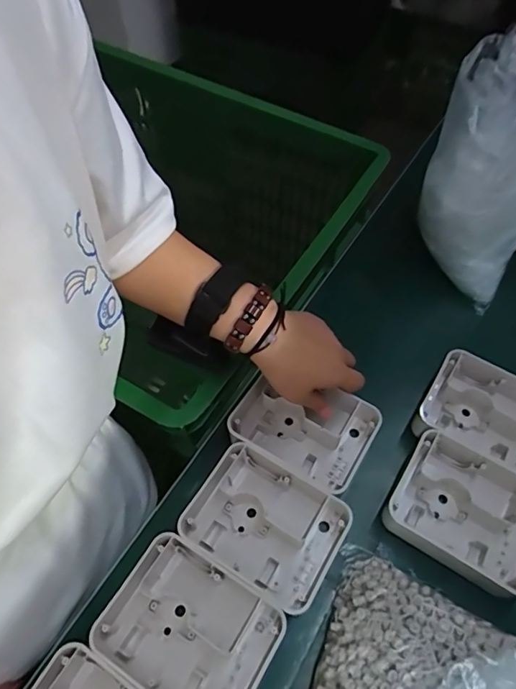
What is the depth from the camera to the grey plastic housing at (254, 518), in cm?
42.0
